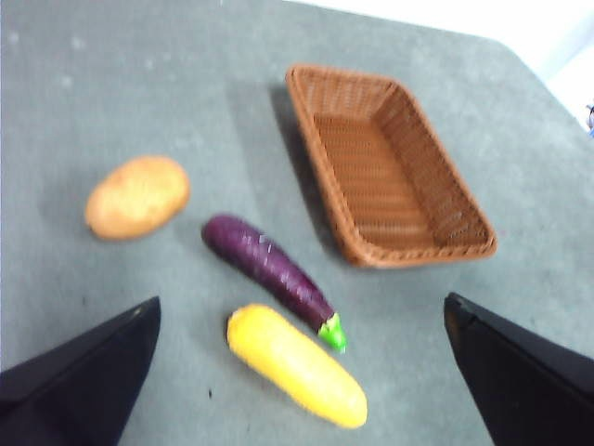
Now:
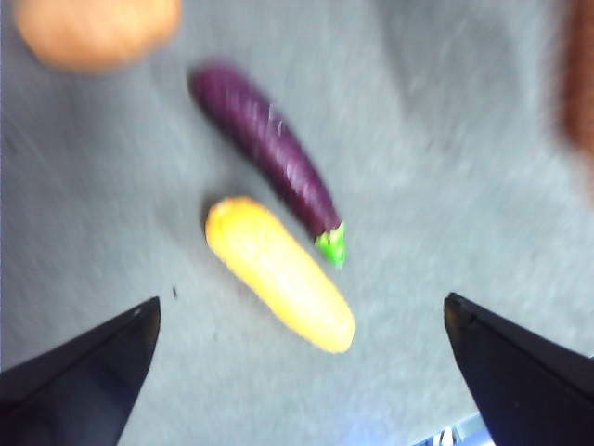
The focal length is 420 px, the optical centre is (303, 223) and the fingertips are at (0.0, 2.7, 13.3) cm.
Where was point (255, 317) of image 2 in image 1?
[280, 408]
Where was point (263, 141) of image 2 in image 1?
[258, 260]
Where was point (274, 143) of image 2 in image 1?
[268, 260]
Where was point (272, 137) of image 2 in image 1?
[265, 255]
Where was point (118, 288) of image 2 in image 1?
[166, 394]
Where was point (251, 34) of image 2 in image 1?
[241, 194]
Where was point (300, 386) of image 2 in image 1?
out of view
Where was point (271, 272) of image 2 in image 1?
[281, 356]
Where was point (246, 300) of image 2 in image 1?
[270, 394]
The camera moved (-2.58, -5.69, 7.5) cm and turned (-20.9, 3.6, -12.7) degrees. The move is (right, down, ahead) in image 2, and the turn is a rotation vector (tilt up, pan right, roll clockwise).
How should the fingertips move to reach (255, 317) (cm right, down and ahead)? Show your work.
In image 1: (280, 408)
Lens distortion: small
Corrected for the turn = (280, 408) rotated by (20.9, -3.6, 12.7) degrees = (235, 234)
Disparity in y = 234 - 317 = -83 px
Pixels from centre = 234 - 223 = 11 px
Depth = (focal length × move down - pixels from centre × move ahead) / disparity = (420 × (-5.69) - 11 × 7.5) / (-83) = (-2389.8 - 82.5) / (-83) = -2472.3 / (-83) = 29.8 cm
Right of the camera = (x - centre x) × depth / focal length = (255 - 303) × 29.8 / 420 = -3.4 cm
Down from the camera = (y - centre y) × depth / focal length = (317 - 223) × 29.8 / 420 = 6.7 cm
Offset = (right, down, depth) - fingertips = (-3.4, 6.7, 29.8) - (0.0, 2.7, 13.3) = (-3.4, 4.0, 16.5) cm
Between the fingers? no
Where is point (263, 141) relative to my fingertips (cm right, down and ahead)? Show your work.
In image 1: (258, 260)
Lens distortion: small
Corrected for the turn = (258, 260) rotated by (20.9, -3.6, 12.7) degrees = (239, 90)
Disparity in y = 90 - 141 = -51 px
Pixels from centre = 90 - 223 = -133 px
Depth = (focal length × move down - pixels from centre × move ahead) / disparity = (420 × (-5.69) - (-133) × 7.5) / (-51) = (-2389.8 - (-997.5)) / (-51) = -1392.3 / (-51) = 27.3 cm
Right of the camera = (x - centre x) × depth / focal length = (263 - 303) × 27.3 / 420 = -2.6 cm
Down from the camera = (y - centre y) × depth / focal length = (141 - 223) × 27.3 / 420 = -5.3 cm
Offset = (right, down, depth) - fingertips = (-2.6, -5.3, 27.3) - (0.0, 2.7, 13.3) = (-2.6, -8.0, 14.0) cm
Between the fingers? no
